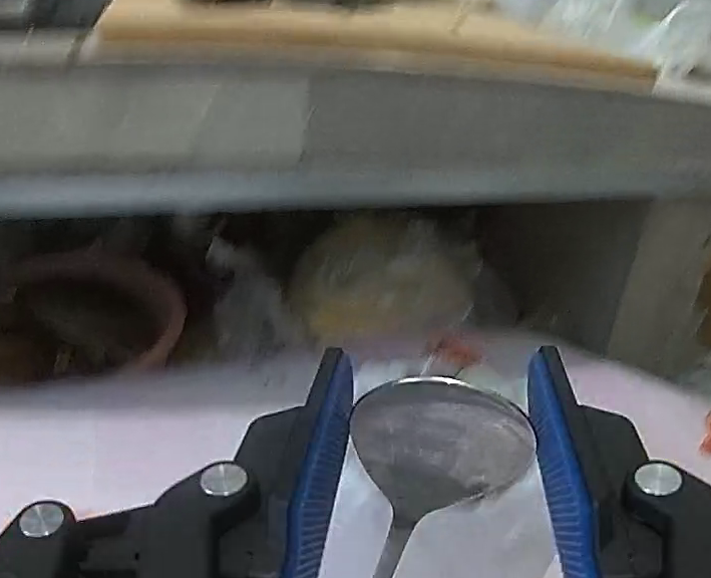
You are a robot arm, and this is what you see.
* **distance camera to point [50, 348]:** 22.7 in
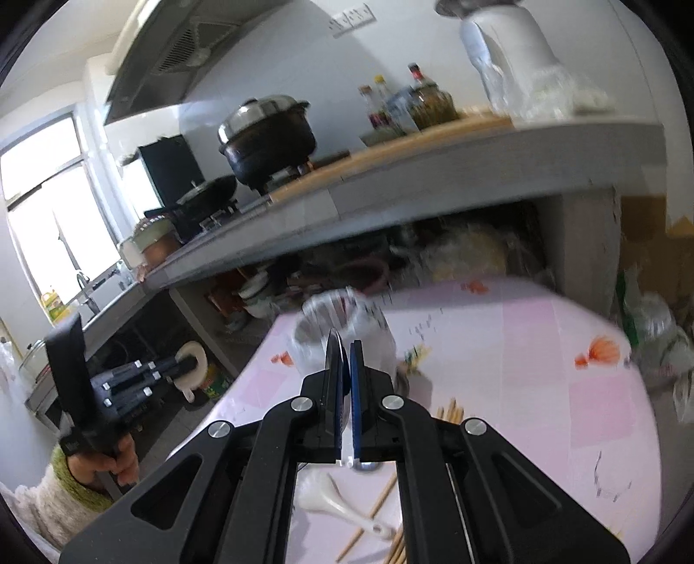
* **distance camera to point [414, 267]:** 28.2 in
